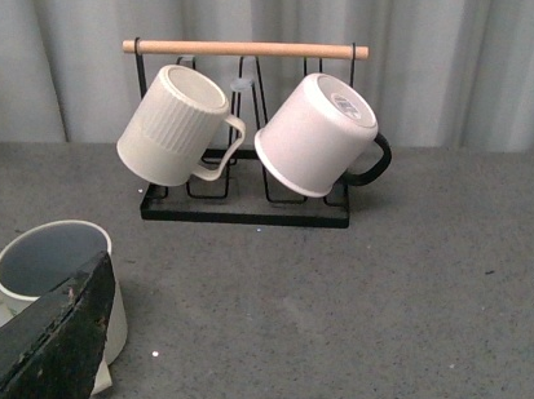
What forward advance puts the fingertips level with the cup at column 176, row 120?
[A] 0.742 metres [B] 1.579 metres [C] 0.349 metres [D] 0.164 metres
[C]
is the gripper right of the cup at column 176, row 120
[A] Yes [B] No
[A]
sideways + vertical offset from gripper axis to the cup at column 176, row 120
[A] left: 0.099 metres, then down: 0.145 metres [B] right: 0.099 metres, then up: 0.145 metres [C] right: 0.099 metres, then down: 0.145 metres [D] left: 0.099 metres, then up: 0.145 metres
[A]
